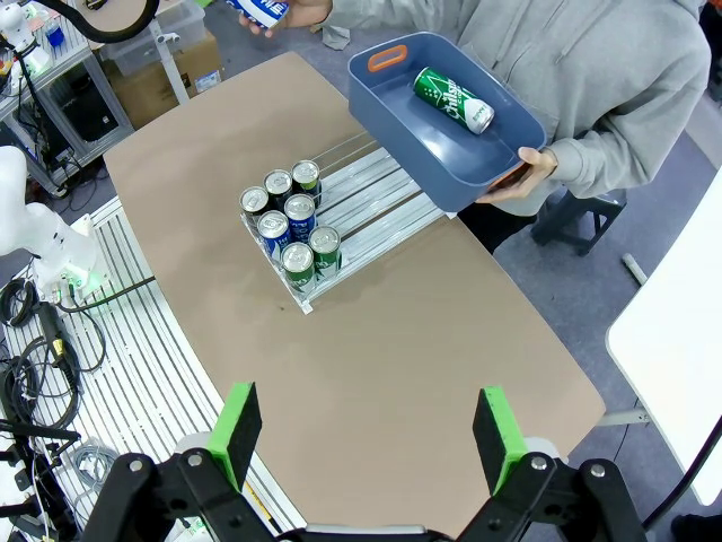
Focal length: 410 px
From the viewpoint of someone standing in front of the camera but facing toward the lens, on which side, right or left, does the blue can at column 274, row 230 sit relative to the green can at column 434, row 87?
Right.

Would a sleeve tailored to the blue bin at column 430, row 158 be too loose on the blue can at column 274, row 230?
Yes.

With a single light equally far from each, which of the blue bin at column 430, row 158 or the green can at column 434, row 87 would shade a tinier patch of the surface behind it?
The green can.

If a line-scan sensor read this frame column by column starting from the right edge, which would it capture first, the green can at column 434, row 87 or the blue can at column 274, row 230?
The green can.

